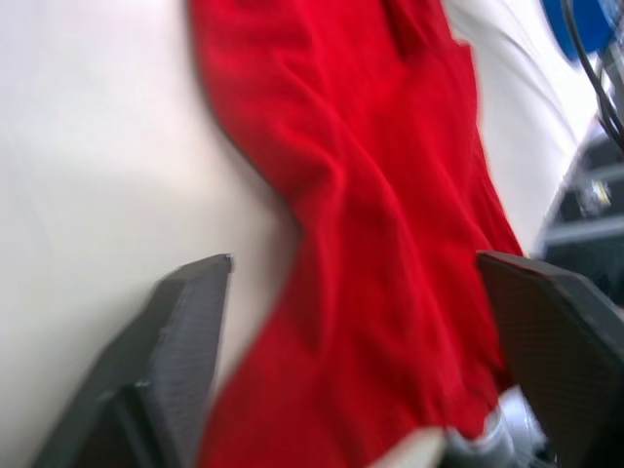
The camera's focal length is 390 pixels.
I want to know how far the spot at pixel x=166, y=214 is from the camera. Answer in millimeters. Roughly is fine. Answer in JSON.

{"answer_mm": 105}

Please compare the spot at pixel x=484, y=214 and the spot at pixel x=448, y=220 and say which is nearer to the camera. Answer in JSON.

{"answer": "spot at pixel x=448, y=220"}

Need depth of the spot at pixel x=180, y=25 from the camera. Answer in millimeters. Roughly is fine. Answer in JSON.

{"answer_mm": 122}

